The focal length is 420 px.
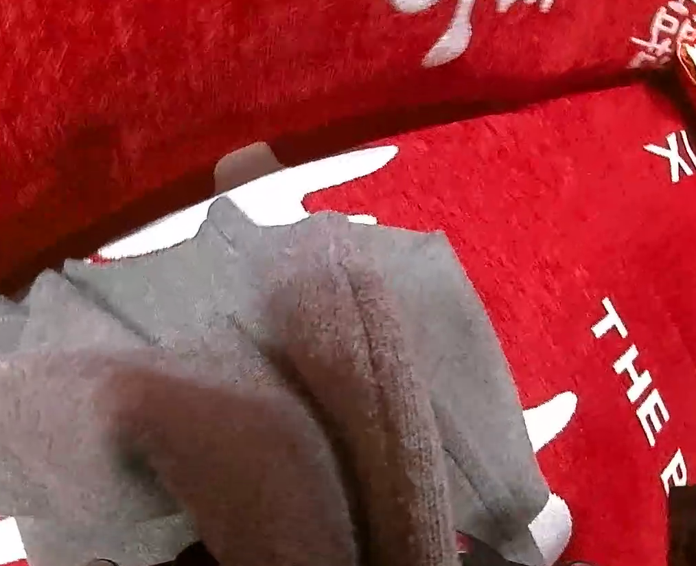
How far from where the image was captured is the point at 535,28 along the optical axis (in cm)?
21.8

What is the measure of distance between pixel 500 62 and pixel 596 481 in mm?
261

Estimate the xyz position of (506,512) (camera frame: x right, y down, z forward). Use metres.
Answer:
(0.074, 0.103, 0.164)

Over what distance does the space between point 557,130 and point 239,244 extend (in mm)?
281

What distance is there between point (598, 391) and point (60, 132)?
298 millimetres

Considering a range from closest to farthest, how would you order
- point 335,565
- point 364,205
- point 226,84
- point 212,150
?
point 335,565, point 226,84, point 212,150, point 364,205

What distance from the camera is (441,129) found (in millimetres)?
282

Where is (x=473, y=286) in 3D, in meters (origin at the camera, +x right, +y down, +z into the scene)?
(0.070, 0.001, 0.228)

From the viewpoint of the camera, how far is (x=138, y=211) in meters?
0.207

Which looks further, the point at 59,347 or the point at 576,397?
the point at 576,397

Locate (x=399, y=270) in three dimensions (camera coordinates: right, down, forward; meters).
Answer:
(0.025, -0.006, 0.208)

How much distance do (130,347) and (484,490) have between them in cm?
16.7

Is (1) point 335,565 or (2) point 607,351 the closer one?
(1) point 335,565

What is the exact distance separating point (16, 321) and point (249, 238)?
13.0cm

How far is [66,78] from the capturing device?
109 mm

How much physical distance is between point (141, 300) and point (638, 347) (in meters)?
0.304

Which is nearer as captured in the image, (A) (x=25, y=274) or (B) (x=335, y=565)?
(B) (x=335, y=565)

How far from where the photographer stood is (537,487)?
0.179 meters

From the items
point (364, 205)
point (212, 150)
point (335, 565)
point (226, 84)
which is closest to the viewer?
point (335, 565)

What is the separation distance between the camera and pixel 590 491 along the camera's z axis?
190 millimetres

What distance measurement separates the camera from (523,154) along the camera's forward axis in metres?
0.291

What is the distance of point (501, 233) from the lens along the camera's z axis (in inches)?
9.84

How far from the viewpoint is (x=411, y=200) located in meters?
0.248
